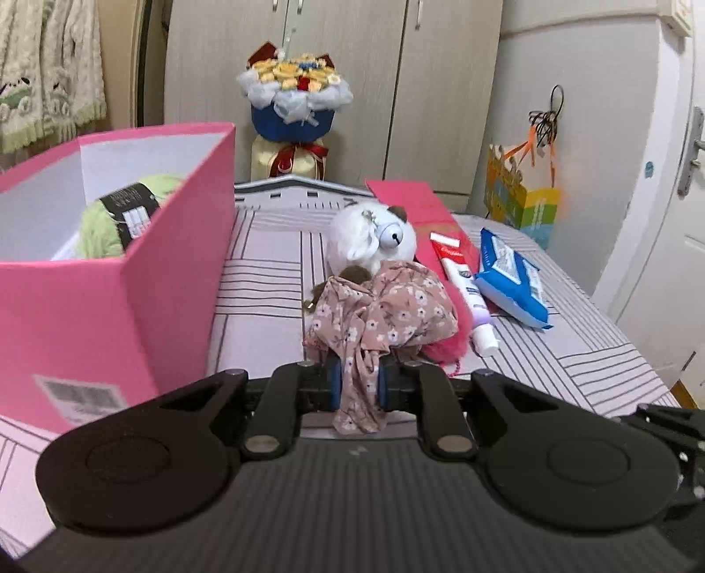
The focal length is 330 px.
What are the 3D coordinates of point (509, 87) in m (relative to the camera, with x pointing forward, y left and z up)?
(0.891, -0.515, 0.619)

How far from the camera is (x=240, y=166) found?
923mm

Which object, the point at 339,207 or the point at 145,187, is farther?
the point at 339,207

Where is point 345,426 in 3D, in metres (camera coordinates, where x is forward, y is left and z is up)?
(0.130, 0.004, -0.066)

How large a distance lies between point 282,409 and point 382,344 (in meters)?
0.061

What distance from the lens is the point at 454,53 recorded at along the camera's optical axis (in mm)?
853

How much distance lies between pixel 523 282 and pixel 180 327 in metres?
0.266

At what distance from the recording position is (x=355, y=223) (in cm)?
24.2

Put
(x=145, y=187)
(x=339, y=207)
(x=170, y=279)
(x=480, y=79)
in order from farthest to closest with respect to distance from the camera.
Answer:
(x=480, y=79) → (x=339, y=207) → (x=145, y=187) → (x=170, y=279)

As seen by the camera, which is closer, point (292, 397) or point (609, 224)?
point (292, 397)

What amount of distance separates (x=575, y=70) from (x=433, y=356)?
33.36 inches

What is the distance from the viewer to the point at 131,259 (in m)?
0.079

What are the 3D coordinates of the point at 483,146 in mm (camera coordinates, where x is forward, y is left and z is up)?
(1061, -460, 453)

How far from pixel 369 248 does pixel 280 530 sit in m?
0.200

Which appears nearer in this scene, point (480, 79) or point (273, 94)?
point (273, 94)

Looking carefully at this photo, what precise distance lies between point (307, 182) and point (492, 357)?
1.308 ft

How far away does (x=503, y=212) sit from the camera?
79.3 cm

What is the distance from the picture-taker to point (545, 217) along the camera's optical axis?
69.3 centimetres

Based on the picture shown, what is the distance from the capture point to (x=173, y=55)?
69.0 centimetres

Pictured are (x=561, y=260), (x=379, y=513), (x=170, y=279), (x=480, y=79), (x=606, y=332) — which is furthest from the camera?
(x=480, y=79)

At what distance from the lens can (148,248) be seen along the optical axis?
0.092 metres

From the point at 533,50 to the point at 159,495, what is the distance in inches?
45.54

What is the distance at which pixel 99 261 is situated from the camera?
0.071m
